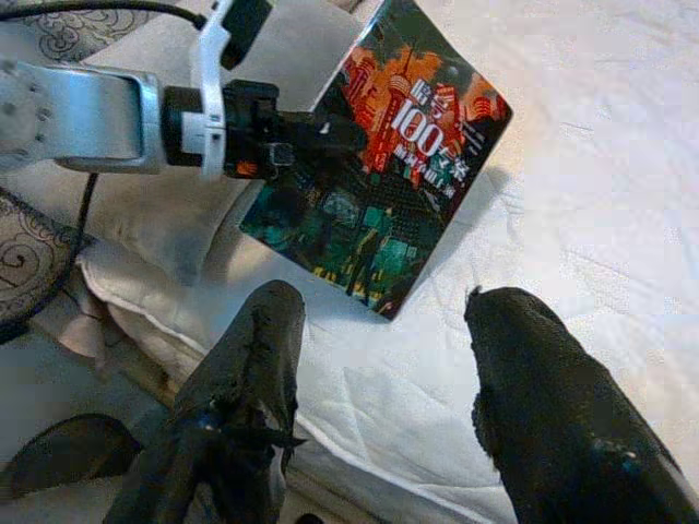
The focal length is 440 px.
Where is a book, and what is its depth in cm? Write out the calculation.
Position in the image: (360, 218)
Opposite edges: (315, 274), (452, 49)
Span in the image = sqrt((452 - 315)^2 + (274 - 49)^2) = 263 px
Real span: about 19.9 cm
Depth = focal length * real span / span in the image = 440 * 19.9 / 263 = 33.3 cm
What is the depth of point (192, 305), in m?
0.44
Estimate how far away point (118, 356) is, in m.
0.70
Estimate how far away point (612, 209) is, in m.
0.36
